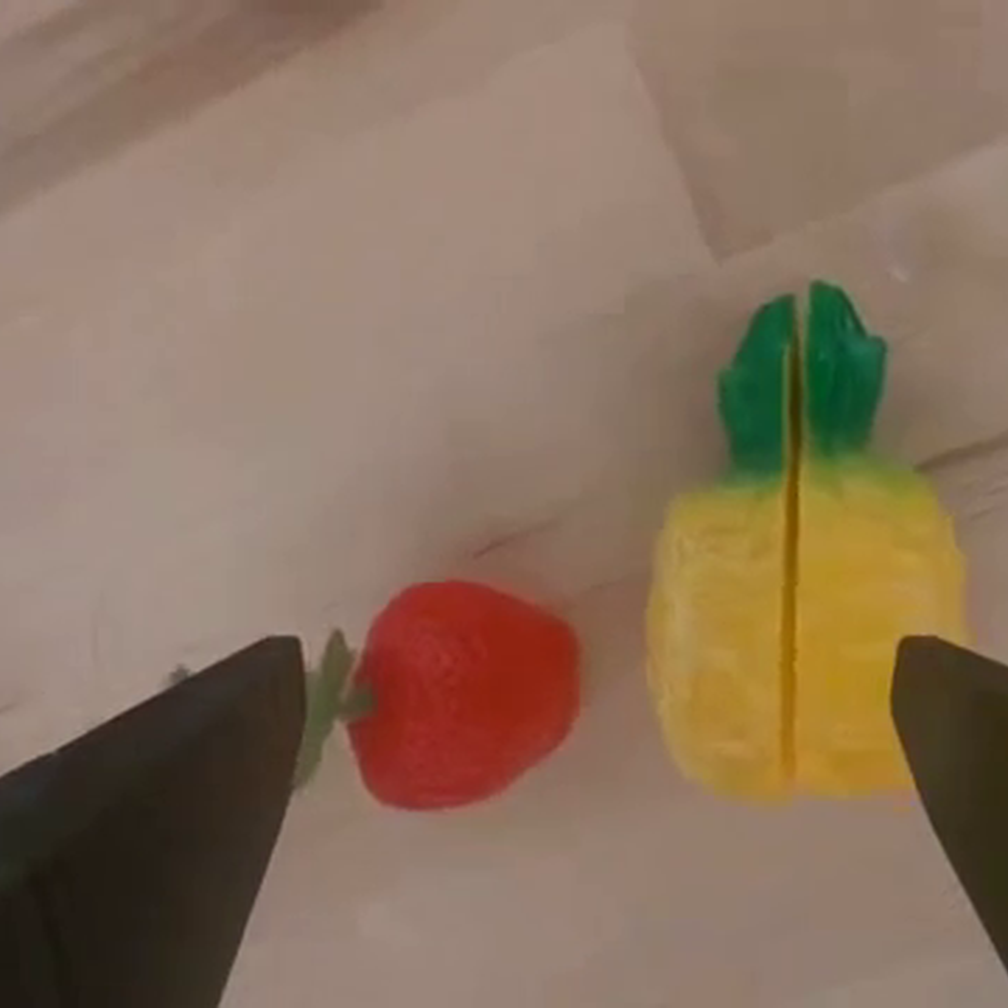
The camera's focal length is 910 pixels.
If the photo were rotated 180 degrees, which side would the yellow split pineapple end up on, left or right?

left

After the yellow split pineapple and the red strawberry at (460, 693) trade places, the yellow split pineapple ends up on which side of where it started in the image, left or right?

left

